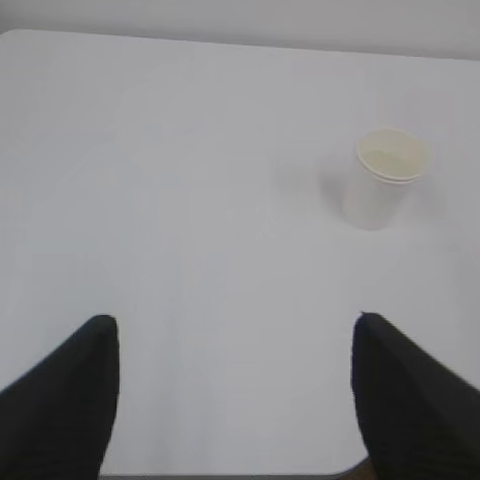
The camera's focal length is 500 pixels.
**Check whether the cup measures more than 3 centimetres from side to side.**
Yes.

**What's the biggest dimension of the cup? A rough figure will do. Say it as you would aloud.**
Ten centimetres.

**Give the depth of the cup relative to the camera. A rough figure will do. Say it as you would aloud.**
Fifty centimetres.

